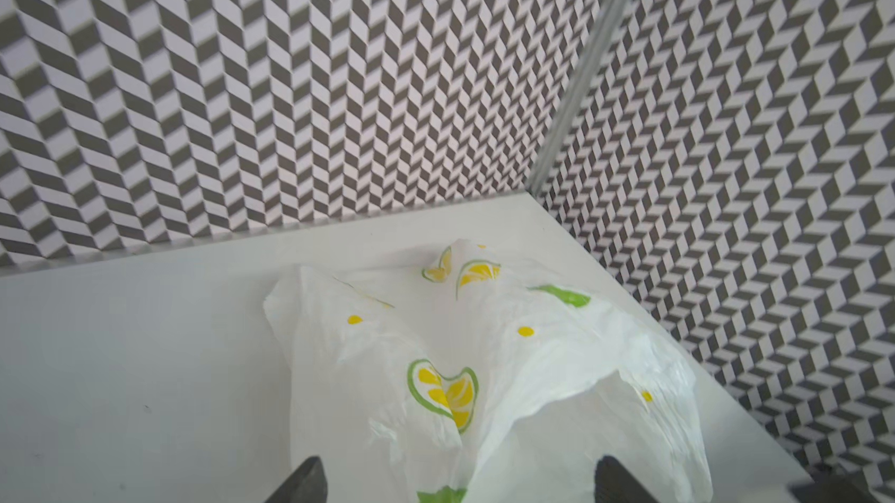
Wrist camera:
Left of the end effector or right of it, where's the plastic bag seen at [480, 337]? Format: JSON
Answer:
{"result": "right"}
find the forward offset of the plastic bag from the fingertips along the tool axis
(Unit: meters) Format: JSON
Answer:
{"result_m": 0.165}
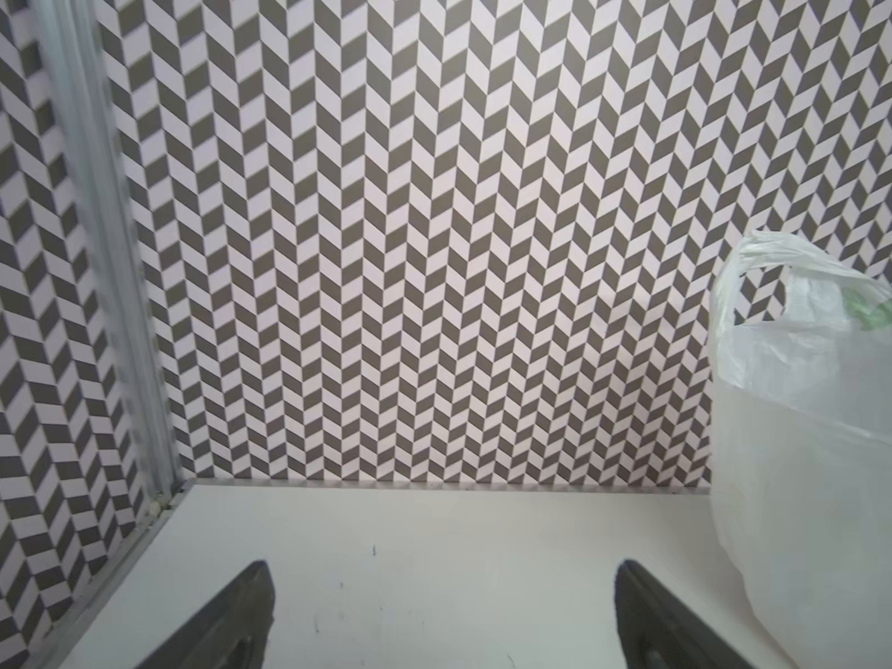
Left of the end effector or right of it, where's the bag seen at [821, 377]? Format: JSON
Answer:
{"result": "right"}
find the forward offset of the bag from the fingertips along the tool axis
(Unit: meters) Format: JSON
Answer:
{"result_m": 0.227}
